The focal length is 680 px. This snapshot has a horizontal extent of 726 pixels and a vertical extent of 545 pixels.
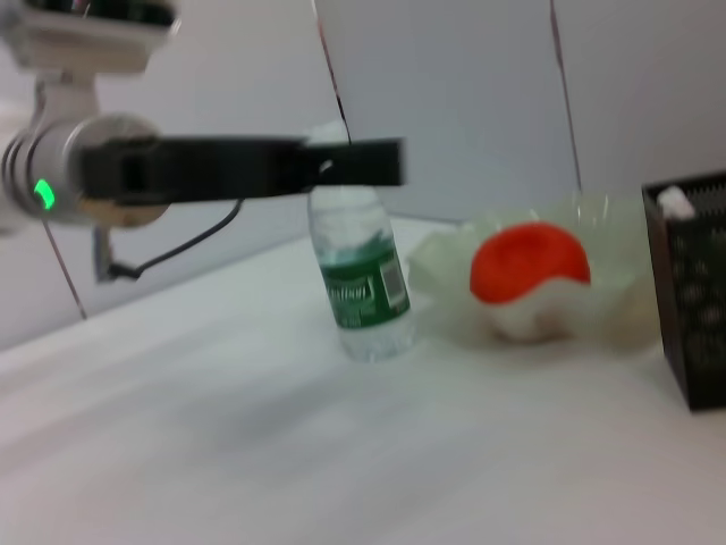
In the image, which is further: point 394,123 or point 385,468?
point 394,123

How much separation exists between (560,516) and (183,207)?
2.269 ft

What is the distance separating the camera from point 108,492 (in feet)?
1.433

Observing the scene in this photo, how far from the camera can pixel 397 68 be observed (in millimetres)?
822

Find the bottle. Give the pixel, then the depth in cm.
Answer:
[361,278], 49.2 cm

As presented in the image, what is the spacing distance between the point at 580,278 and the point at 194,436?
0.948 feet

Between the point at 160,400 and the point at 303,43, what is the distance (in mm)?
557

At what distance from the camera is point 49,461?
50.0 centimetres

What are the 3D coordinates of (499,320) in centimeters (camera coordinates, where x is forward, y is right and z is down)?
(46.0, 8.6, 3.1)

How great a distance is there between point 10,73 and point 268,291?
1.209 ft

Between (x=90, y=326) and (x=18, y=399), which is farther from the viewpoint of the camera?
(x=90, y=326)

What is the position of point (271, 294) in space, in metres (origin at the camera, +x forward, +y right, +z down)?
(0.752, -0.108, 0.023)

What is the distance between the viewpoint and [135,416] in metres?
0.538

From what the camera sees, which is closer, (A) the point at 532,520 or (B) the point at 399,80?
(A) the point at 532,520

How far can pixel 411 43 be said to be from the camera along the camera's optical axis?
2.560 ft

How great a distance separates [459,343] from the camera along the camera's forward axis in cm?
51.3

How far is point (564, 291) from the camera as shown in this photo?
1.399ft

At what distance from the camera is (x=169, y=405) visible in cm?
53.8
